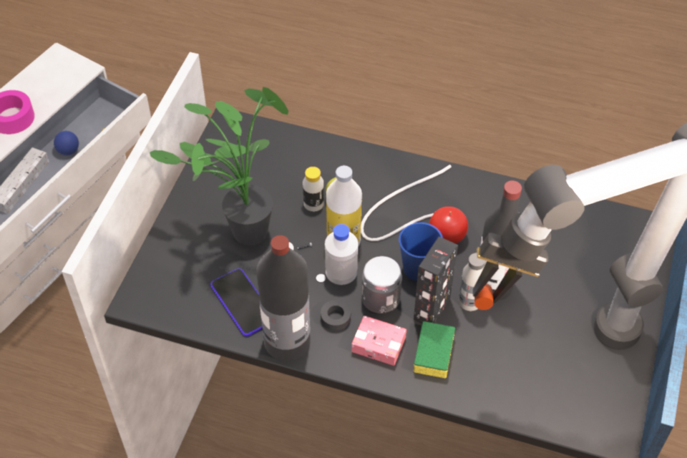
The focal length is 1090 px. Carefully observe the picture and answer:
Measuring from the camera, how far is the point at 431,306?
2.017 metres

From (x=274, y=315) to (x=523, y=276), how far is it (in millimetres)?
534

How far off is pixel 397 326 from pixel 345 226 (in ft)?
0.696

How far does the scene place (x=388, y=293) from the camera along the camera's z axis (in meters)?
2.035

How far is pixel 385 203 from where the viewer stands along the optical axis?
7.403 feet

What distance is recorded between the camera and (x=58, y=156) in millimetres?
2950

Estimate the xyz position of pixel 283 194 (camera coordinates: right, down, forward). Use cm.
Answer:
(-12.6, -7.2, 227.1)

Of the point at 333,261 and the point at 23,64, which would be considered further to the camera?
the point at 23,64

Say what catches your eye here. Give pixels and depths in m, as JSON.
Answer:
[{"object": "bottle", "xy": [469, 282], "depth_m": 2.024}]

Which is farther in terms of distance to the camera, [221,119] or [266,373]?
[266,373]

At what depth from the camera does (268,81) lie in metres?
3.764

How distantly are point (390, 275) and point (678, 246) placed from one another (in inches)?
22.89

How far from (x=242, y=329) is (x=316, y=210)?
322mm

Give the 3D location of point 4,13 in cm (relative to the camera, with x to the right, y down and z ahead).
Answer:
(-123.6, -78.4, 396.9)

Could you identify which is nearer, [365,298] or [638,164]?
[638,164]

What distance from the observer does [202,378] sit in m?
2.984

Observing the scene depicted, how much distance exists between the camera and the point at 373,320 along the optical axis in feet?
6.716

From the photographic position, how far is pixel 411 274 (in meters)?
2.125
